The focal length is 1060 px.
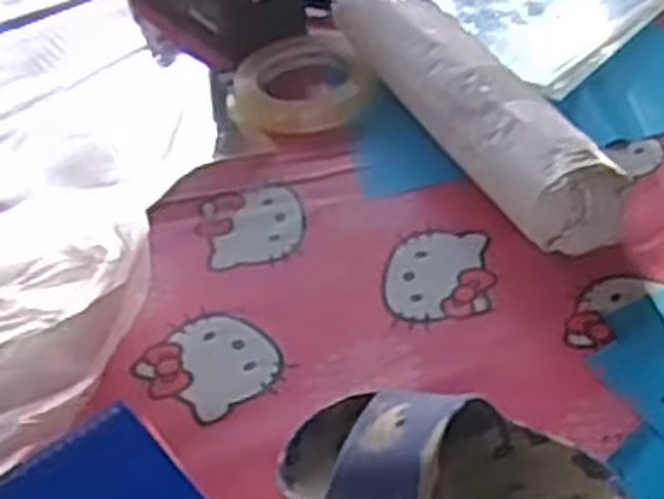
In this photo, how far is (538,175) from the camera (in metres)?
0.65

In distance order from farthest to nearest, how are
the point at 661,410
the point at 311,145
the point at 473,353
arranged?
1. the point at 311,145
2. the point at 473,353
3. the point at 661,410

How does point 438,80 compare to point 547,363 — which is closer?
point 547,363

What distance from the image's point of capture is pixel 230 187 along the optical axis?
2.563 ft

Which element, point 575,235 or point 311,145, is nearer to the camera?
point 575,235

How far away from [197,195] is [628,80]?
344 mm

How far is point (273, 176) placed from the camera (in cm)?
78.5

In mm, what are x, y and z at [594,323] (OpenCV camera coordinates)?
(160, 46, 634)

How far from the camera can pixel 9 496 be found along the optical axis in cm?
54.2

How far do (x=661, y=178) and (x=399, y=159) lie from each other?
7.48 inches

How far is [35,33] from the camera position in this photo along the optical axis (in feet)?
3.35

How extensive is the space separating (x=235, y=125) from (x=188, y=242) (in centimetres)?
13.5

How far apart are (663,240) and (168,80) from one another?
45.1 centimetres

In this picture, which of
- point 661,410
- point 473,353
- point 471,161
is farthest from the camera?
point 471,161

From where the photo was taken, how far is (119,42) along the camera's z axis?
989mm

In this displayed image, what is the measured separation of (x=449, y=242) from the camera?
0.70 metres

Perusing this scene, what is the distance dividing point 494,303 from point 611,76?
0.26m

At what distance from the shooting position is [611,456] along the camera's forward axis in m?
0.56

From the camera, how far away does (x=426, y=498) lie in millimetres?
513

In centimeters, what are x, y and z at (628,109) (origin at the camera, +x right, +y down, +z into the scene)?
(22.7, -10.7, 78.9)

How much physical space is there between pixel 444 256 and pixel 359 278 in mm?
58

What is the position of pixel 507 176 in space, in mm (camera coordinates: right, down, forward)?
(112, -46, 666)

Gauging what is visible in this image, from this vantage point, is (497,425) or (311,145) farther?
(311,145)
